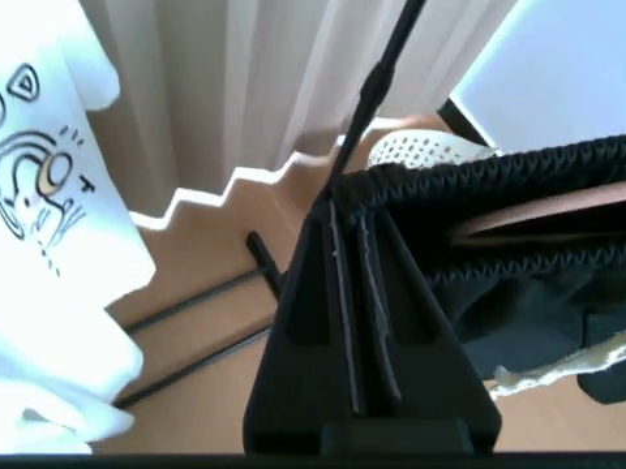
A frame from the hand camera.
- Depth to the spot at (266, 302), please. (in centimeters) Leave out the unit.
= 119.9
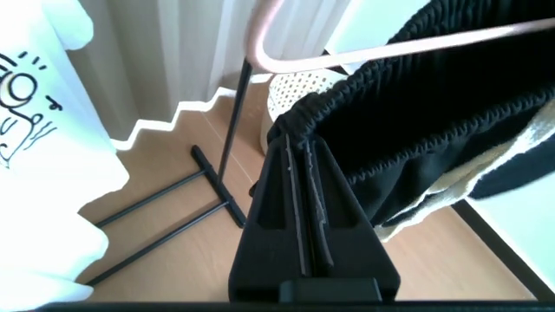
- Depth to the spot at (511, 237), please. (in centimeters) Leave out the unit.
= 130.0
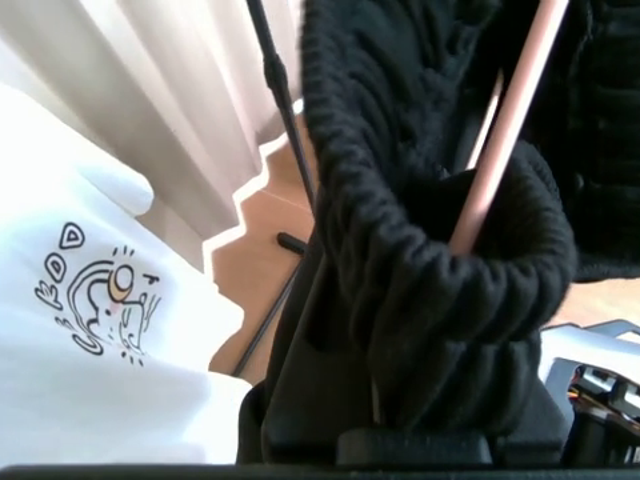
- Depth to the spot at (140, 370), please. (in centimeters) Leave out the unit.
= 54.2
